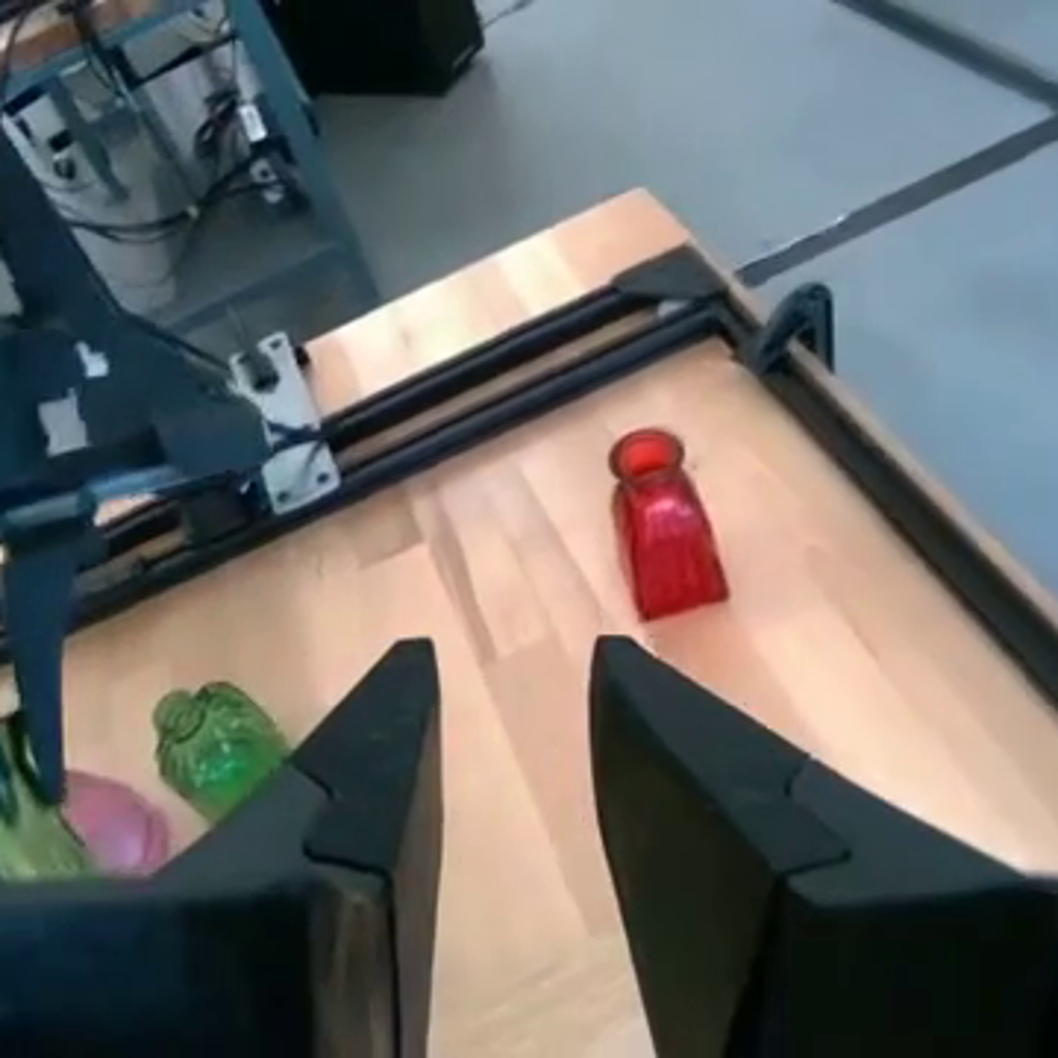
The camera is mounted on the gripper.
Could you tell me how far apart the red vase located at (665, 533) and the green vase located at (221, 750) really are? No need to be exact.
10 in
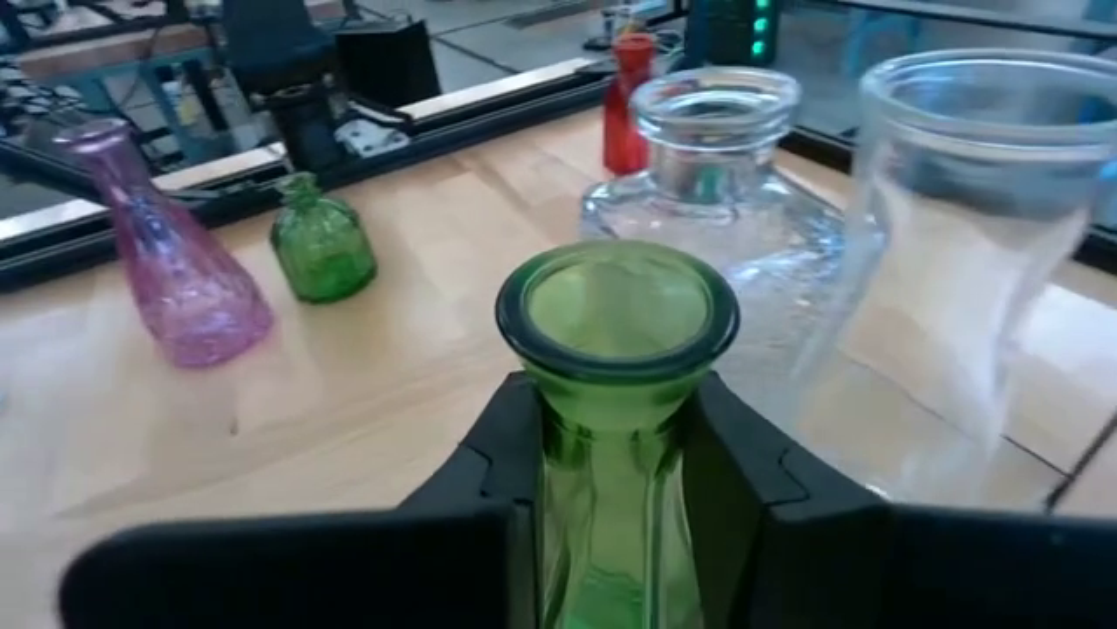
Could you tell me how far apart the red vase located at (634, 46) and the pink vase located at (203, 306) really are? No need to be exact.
14 in
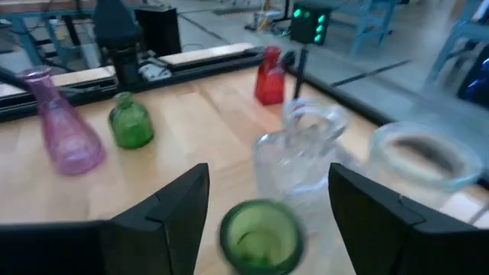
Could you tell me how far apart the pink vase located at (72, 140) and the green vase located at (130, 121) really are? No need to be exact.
3 in
